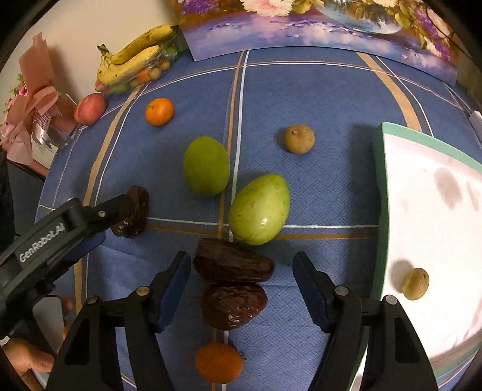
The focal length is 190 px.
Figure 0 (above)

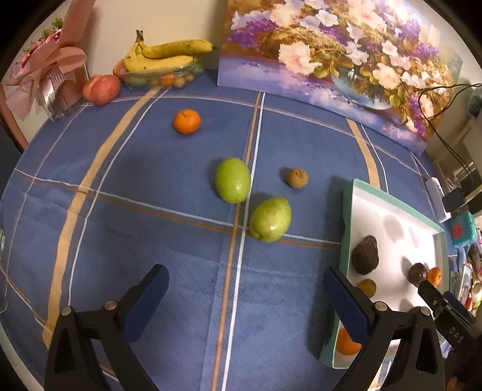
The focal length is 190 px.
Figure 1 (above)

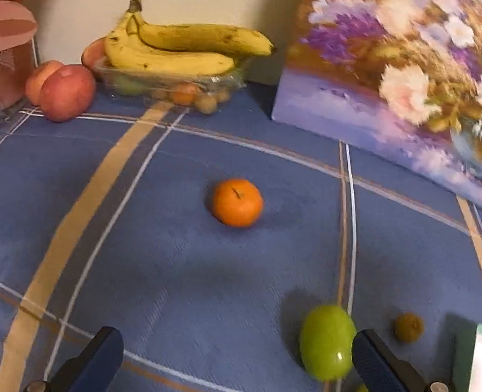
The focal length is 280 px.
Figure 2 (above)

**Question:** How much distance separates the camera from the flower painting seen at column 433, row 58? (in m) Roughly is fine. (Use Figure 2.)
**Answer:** ~0.24 m

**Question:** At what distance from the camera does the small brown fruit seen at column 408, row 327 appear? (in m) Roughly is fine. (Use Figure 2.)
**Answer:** ~0.17 m

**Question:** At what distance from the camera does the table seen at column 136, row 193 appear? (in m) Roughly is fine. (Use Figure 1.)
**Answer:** ~0.20 m

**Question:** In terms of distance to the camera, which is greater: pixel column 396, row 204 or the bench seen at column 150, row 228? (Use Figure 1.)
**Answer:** pixel column 396, row 204

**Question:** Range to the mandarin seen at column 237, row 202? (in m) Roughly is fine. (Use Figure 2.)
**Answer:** ~0.21 m

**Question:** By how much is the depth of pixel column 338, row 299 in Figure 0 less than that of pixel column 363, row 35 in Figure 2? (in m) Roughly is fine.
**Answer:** 0.18 m

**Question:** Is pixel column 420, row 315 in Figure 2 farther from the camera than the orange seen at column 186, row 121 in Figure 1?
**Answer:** no

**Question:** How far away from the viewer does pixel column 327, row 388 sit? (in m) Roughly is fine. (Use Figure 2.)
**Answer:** ~0.15 m

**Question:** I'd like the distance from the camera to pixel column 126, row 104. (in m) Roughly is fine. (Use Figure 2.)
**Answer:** ~0.32 m

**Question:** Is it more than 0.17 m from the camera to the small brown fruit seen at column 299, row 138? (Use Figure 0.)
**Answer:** no

